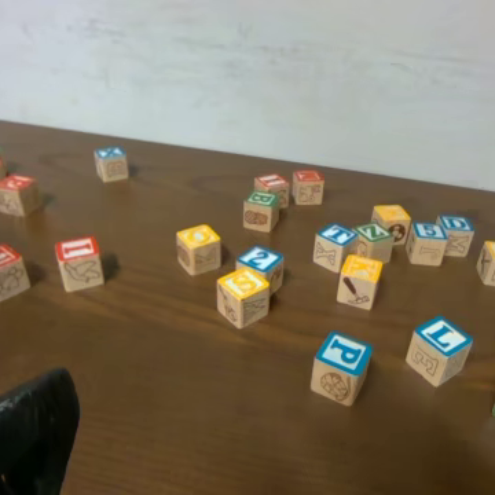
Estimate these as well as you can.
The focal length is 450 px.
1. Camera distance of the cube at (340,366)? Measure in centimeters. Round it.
28cm
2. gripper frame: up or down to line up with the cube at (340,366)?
Down
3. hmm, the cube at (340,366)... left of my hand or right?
Right
